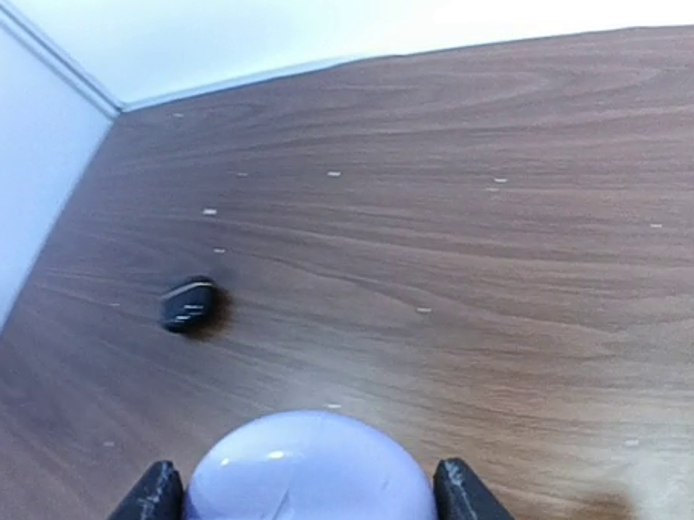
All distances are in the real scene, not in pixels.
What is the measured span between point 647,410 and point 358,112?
13.04 inches

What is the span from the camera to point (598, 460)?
228 mm

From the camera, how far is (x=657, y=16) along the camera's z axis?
32.5cm

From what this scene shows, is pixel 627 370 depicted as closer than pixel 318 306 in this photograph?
Yes

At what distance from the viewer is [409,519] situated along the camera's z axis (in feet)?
0.265

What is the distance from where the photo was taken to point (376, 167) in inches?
15.82

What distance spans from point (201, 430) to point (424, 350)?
0.583ft

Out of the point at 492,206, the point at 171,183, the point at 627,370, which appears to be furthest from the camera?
the point at 171,183

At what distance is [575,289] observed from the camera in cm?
27.7

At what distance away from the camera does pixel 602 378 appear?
247 mm

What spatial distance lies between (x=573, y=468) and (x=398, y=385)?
11.6 centimetres

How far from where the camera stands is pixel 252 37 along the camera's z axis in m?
0.537

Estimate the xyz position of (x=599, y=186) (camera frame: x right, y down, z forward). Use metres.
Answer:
(0.157, -0.042, 0.296)

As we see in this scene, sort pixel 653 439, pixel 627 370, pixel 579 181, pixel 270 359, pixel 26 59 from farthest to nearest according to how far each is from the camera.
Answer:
pixel 26 59
pixel 270 359
pixel 579 181
pixel 627 370
pixel 653 439

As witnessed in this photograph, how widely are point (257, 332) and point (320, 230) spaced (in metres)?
0.091

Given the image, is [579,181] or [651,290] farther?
[579,181]

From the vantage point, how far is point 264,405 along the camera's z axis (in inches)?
13.69

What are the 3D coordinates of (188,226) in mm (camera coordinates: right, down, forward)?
(-156, -32, 495)

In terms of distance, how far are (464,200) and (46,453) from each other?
0.461 metres

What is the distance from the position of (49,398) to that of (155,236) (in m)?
0.215

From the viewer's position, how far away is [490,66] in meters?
0.391

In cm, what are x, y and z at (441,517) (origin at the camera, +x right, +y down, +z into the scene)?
(1.9, 4.9, 9.1)
